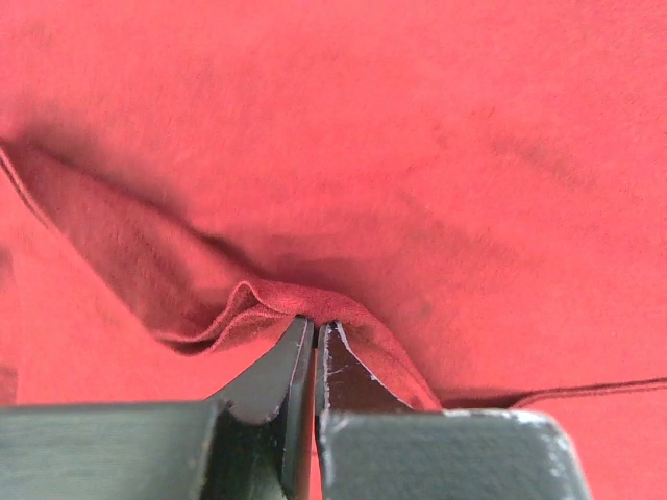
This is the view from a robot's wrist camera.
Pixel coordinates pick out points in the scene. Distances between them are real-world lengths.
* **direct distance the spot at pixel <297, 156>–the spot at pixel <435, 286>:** 2.9 inches.
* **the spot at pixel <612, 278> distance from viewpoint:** 6.3 inches.
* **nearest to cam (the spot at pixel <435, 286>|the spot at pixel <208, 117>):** The spot at pixel <208, 117>.
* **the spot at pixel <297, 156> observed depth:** 5.8 inches.
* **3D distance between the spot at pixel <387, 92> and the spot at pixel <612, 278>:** 4.5 inches.
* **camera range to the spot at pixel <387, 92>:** 5.4 inches.
